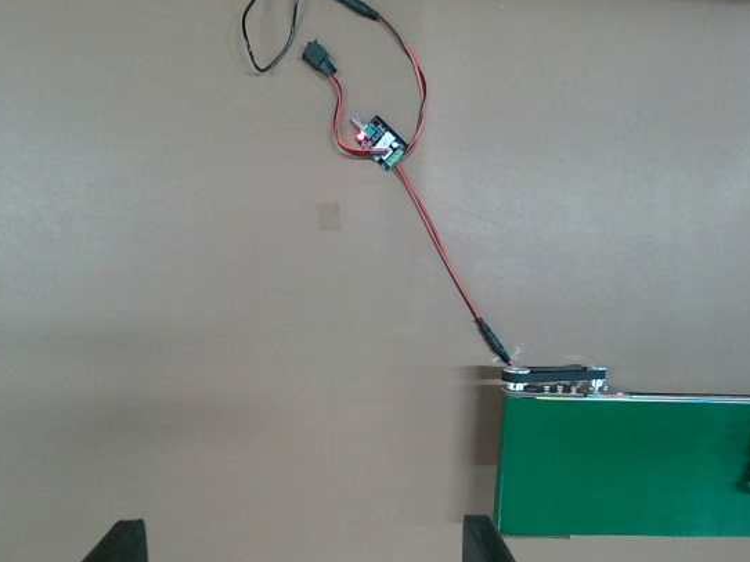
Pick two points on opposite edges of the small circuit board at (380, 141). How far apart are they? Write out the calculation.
True span ≈ 6.6 cm
Opposite edges: (355, 116), (399, 160)
Span in pixels = √((399 - 355)² + (160 - 116)²) = 62 px
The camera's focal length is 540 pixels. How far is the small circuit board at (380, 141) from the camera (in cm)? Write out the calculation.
Depth = focal length × true span / span in pixels = 540 × 6.6 / 62 = 57.5 cm
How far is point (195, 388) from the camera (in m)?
0.601
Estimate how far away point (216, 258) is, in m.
0.584
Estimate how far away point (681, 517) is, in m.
0.563
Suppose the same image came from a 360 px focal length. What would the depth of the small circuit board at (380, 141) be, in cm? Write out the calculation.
Depth = focal length × true span / span in pixels = 360 × 6.6 / 62 = 38.3 cm
